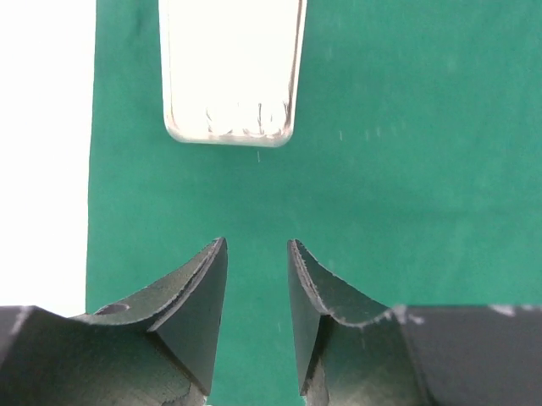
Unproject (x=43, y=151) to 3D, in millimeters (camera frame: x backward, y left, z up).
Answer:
(-249, 171, 42)

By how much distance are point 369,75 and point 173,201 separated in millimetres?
180

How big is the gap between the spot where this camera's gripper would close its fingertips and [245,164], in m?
0.126

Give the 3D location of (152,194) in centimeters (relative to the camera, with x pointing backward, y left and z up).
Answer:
(-26.8, 9.4, 1.0)

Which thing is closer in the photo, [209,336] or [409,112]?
[209,336]

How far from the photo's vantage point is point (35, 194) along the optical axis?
0.860 feet

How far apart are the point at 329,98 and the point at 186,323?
0.708ft

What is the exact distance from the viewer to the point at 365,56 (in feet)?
0.784

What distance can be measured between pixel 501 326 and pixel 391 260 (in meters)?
0.295

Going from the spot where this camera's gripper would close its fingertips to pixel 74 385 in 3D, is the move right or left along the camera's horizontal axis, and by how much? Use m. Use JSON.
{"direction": "left", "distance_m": 0.018}

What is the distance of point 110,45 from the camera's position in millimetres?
223

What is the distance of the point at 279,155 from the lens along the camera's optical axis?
0.263 meters

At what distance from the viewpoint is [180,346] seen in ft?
0.222

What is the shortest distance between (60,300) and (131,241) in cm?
9.5

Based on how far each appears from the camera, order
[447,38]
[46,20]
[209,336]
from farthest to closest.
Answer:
[447,38]
[46,20]
[209,336]

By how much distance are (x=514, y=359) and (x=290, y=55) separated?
0.238 m

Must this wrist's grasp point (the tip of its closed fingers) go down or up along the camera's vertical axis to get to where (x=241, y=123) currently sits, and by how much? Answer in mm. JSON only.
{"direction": "up", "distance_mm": 80}

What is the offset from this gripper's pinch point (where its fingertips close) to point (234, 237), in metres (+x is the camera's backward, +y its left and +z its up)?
(-0.139, 0.025, -0.009)

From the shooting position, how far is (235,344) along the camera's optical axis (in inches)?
13.18

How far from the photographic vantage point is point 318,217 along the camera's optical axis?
28.7 cm

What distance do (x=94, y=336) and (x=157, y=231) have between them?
24.8cm

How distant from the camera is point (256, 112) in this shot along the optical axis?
0.247 meters

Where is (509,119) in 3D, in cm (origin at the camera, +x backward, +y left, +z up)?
(-26.5, -19.4, 7.0)

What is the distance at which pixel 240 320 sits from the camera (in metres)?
0.324

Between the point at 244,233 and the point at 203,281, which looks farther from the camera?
the point at 244,233

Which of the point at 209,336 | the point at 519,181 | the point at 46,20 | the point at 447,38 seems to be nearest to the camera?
the point at 209,336
